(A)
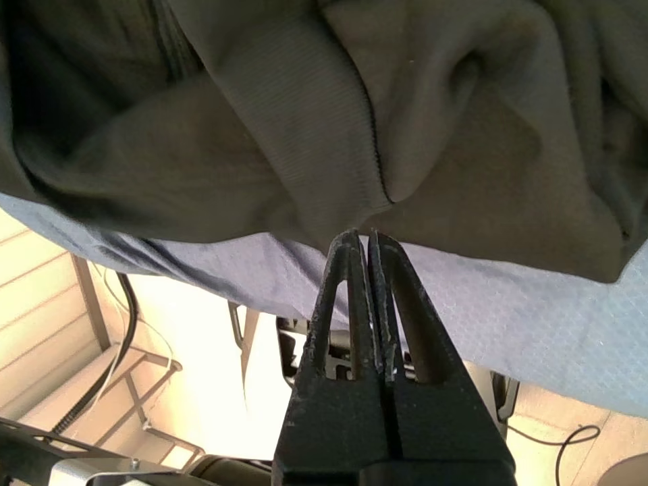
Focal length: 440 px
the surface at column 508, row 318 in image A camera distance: 299 mm
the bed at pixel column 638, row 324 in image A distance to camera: 259 mm
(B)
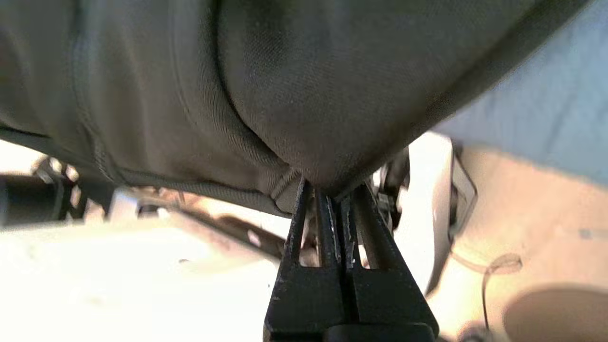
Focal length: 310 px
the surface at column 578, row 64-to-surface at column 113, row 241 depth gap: 77 mm
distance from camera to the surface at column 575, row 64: 206 mm
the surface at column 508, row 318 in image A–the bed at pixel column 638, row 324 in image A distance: 75 mm
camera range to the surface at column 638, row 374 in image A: 276 mm
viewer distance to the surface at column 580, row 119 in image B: 223 mm
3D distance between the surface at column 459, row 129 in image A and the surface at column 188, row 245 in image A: 271 mm
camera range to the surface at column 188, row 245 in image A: 396 mm
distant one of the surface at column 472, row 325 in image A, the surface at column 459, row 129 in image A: the surface at column 472, row 325 in image A
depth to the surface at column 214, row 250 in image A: 384 mm
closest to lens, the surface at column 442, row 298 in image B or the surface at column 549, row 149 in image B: the surface at column 549, row 149 in image B
